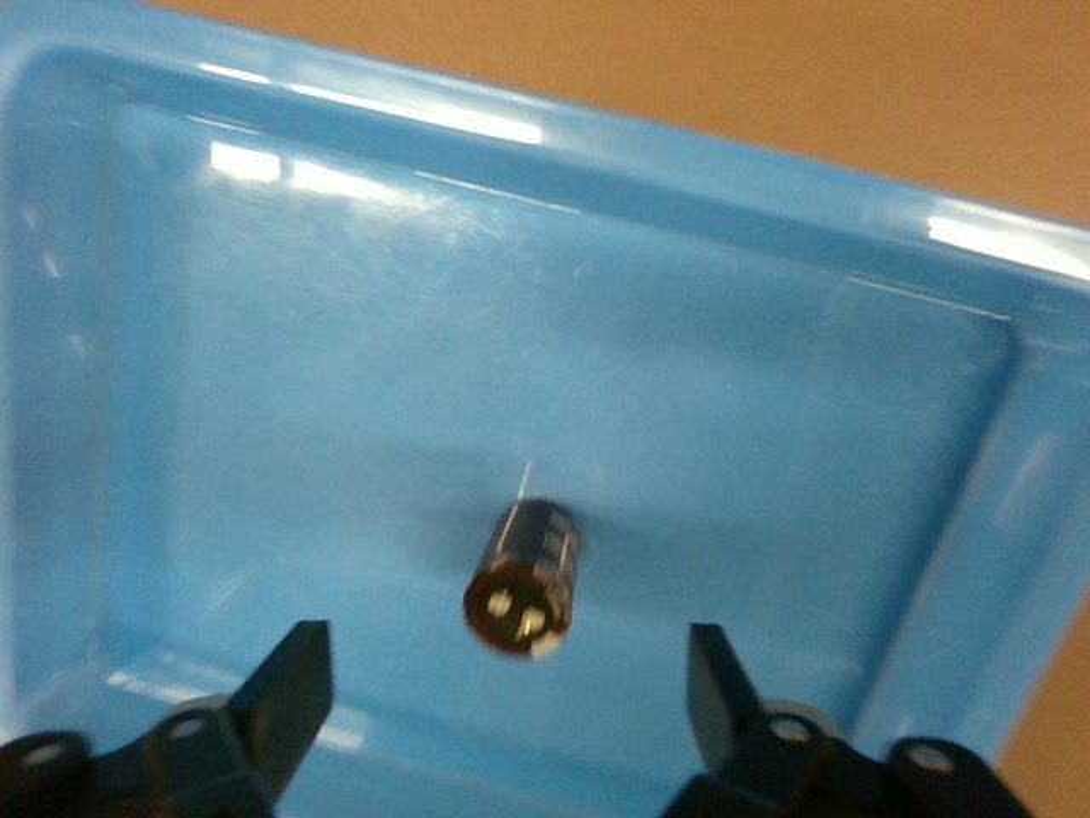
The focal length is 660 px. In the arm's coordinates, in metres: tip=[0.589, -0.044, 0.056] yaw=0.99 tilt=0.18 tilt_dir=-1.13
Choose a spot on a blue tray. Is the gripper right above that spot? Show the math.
Blue tray: pixel (820, 358)
Going straight down, the gripper lands at: (517, 632)
Offset right in the image ≈ 0.087 m
Offset up in the image ≈ 0.068 m
Image right, in the arm's axes = (cos(yaw), sin(yaw)) = (cos(0.99), sin(0.99)) = (0.549, 0.836)
Image up, in the arm's axes = (-sin(yaw), cos(yaw)) = (-0.836, 0.549)
Move = offset right × image right + offset up × image up = 0.087 × (0.549, 0.836) + 0.068 × (-0.836, 0.549) = (-0.009, 0.110) m
Target = tip + move = (0.589, -0.044) + (-0.009, 0.110) = (0.580, 0.066) m
Length of the move = √((-0.009)² + 0.110²) = 0.110 m
Lined up (within 0.02 m)? 0.110 ≥ 0.02, so no
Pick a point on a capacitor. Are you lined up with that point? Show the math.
Capacitor: pixel (525, 576)
Going straight down, the gripper lands at: (517, 632)
Offset right in the image ≈ 0.002 m
Offset up in the image ≈ 0.017 m
Image right, in the arm's axes = (cos(yaw), sin(yaw)) = (cos(0.99), sin(0.99)) = (0.549, 0.836)
Image up, in the arm's axes = (-sin(yaw), cos(yaw)) = (-0.836, 0.549)
Move = offset right × image right + offset up × image up = 0.002 × (0.549, 0.836) + 0.017 × (-0.836, 0.549) = (-0.013, 0.011) m
Target = tip + move = (0.589, -0.044) + (-0.013, 0.011) = (0.576, -0.033) m
Length of the move = √((-0.013)² + 0.011²) = 0.017 m
Lined up (within 0.02 m)? 0.017 < 0.02, so yes
